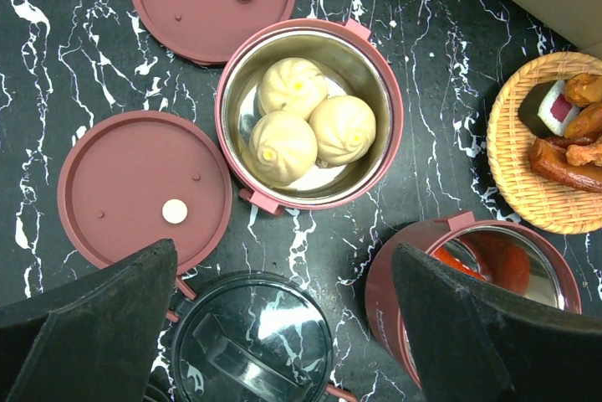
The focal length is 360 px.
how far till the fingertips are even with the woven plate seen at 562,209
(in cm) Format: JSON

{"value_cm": 14.2}

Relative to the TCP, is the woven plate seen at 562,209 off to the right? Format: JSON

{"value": true}

